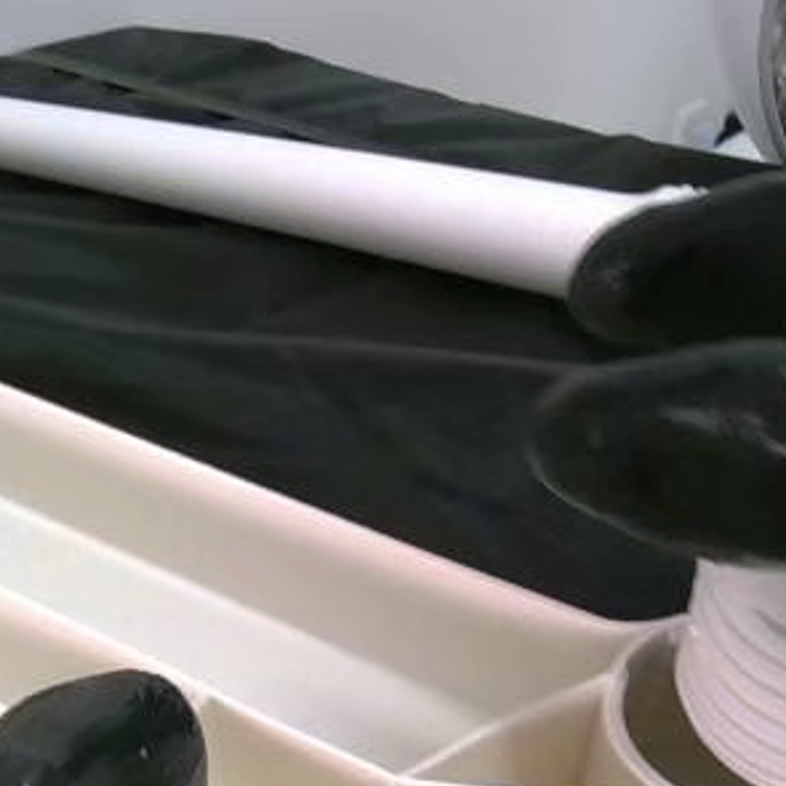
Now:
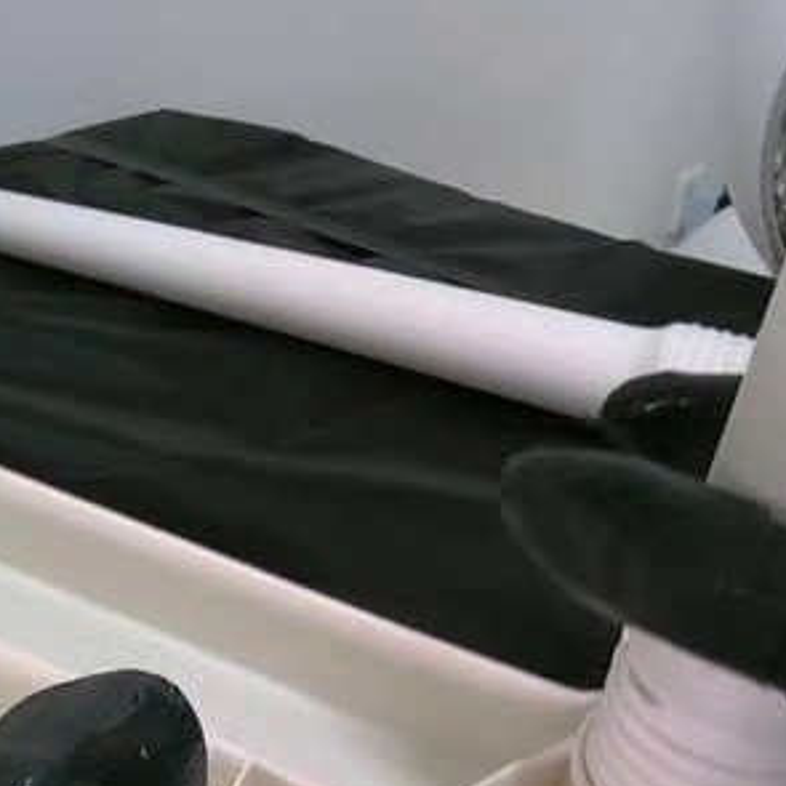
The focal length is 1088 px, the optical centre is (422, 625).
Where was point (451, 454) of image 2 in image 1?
[426, 336]
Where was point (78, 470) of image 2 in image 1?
[22, 356]
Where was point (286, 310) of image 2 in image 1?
[251, 199]
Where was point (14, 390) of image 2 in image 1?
out of view
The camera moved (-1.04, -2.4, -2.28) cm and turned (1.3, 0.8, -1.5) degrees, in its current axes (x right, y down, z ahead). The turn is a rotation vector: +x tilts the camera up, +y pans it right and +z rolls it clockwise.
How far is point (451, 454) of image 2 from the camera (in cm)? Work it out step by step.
Match in image 1: (426, 336)
Lens distortion: small
Corrected for the turn = (426, 336) rotated by (-1.3, -0.8, 1.5) degrees = (418, 362)
Disparity in y = 362 - 454 = -92 px
Pixels from centre = 362 - 625 = -263 px
Depth = (focal length * move down - pixels from centre * move ahead) / disparity = (1088 * (-2.4) - (-263) * (-2.28)) / (-92) = (-2611.2 - 599.64) / (-92) = -3210.84 / (-92) = 34.9 cm
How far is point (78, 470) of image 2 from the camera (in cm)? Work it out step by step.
Match in image 1: (22, 356)
Lens distortion: small
Corrected for the turn = (22, 356) rotated by (-1.3, -0.8, 1.5) degrees = (14, 370)
Disparity in y = 370 - 470 = -100 px
Pixels from centre = 370 - 625 = -255 px
Depth = (focal length * move down - pixels from centre * move ahead) / disparity = (1088 * (-2.4) - (-255) * (-2.28)) / (-100) = (-2611.2 - 581.4) / (-100) = -3192.6 / (-100) = 31.9 cm
